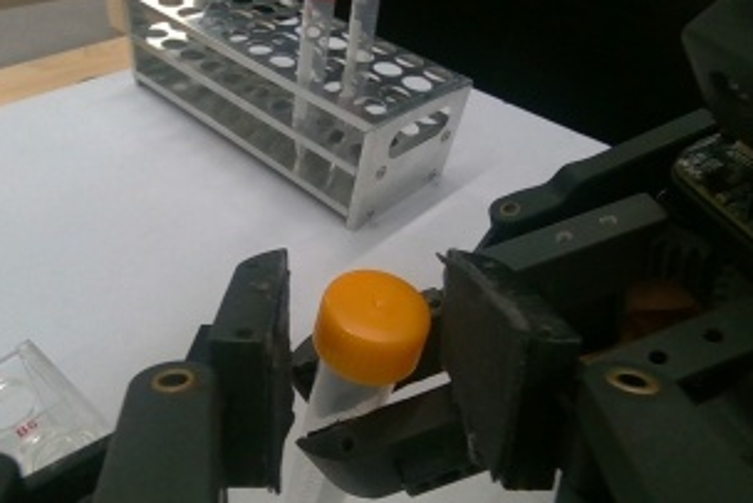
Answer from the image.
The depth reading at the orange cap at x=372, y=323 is 9.9 cm.
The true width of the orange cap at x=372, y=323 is 2.1 cm.
